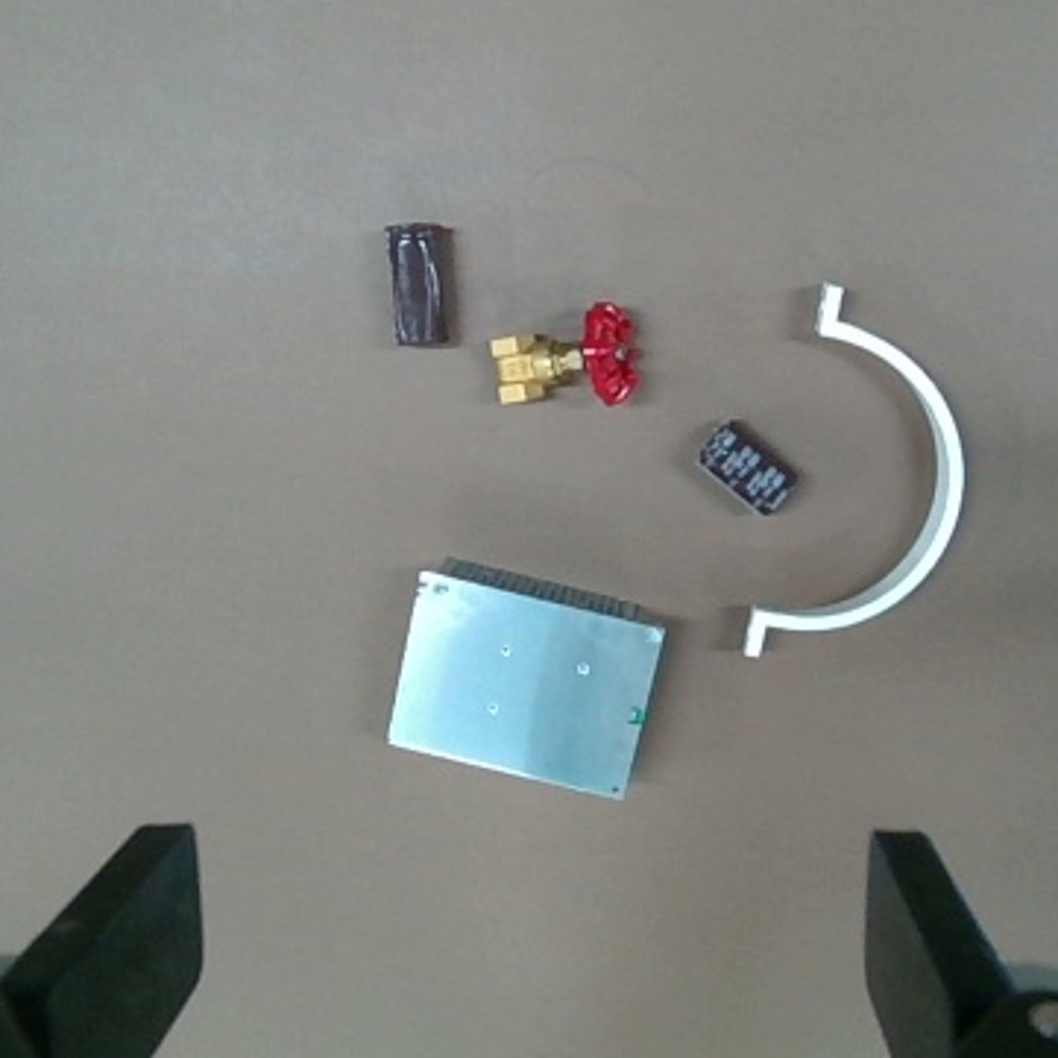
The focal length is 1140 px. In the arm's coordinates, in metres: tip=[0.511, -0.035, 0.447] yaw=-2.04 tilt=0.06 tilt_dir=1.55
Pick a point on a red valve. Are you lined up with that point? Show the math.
Red valve: pixel (611, 350)
Spot straight below the gripper: (634, 481)
Offset right in the picture: about -0.009 m
Offset up in the picture: about 0.072 m
Picture right, in the arm's axes = (cos(yaw), sin(yaw)) = (cos(-2.04), sin(-2.04)) = (-0.452, -0.892)
Picture up, in the arm's axes = (-sin(yaw), cos(yaw)) = (0.892, -0.452)
Move = offset right * picture right + offset up * picture up = -0.009 * (-0.452, -0.892) + 0.072 * (0.892, -0.452) = (0.068, -0.025) m
Goal = tip + move = (0.511, -0.035) + (0.068, -0.025) = (0.579, -0.060) m
Length of the move = sqrt(0.068^2 + (-0.025)^2) = 0.072 m
Lined up (within 0.02 m)? 0.072 >= 0.02, so no
